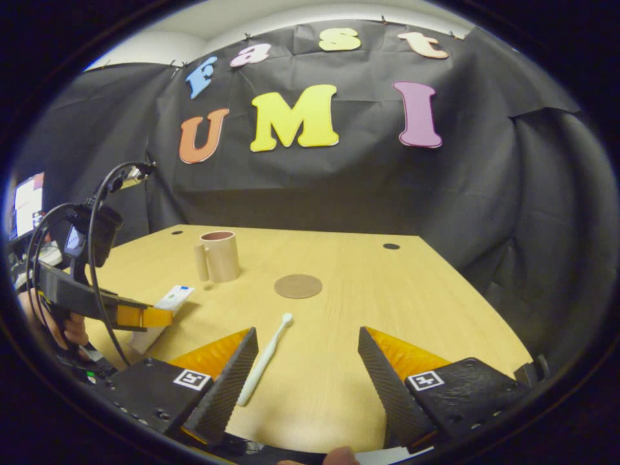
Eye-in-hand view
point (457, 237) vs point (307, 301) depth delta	27.8cm
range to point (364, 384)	16.0cm
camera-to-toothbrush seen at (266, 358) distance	20.2cm
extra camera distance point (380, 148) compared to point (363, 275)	18.4cm
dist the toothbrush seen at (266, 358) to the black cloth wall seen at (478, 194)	80.5cm
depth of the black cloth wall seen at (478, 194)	54.3cm
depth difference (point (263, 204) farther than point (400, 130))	24.4cm
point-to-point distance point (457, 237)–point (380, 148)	45.5cm
